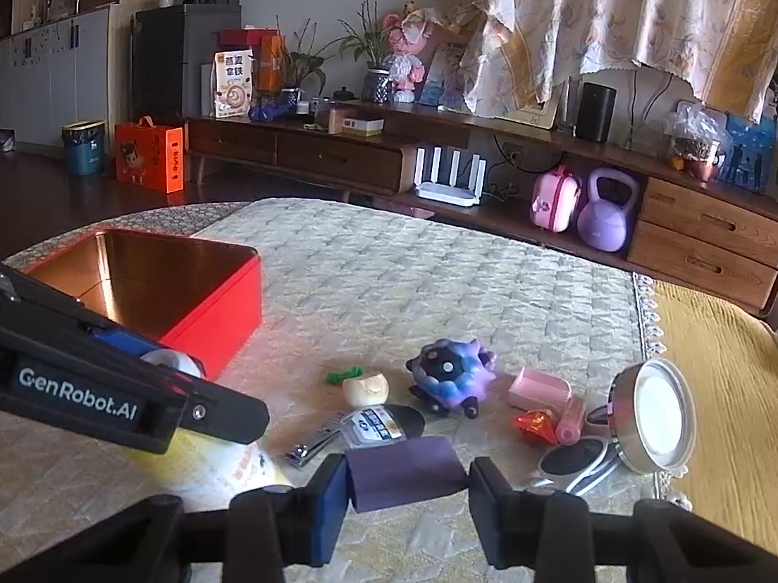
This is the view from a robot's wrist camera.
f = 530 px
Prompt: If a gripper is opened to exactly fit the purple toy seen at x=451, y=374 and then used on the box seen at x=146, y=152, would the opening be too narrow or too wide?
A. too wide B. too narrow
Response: B

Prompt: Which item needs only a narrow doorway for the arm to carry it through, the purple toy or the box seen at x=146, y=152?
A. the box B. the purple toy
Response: B

